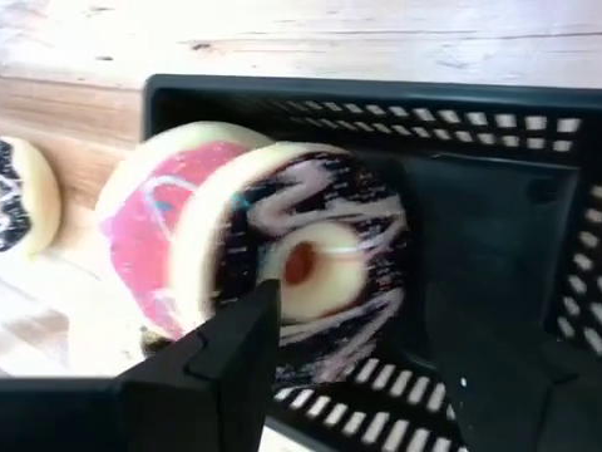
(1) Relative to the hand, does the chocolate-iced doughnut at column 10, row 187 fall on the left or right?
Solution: left
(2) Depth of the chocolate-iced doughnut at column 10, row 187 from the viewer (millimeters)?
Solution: 258 mm
